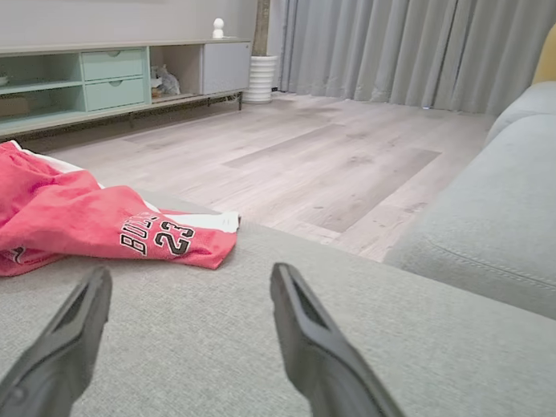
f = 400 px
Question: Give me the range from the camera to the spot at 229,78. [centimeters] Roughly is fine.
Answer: 289 centimeters

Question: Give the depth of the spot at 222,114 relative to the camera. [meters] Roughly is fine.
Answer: 2.96 meters

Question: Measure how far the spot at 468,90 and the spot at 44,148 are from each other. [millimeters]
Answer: 3041 millimeters

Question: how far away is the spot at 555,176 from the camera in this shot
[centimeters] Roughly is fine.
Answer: 73 centimeters

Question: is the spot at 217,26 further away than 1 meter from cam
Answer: yes

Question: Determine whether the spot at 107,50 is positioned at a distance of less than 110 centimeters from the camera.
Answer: no

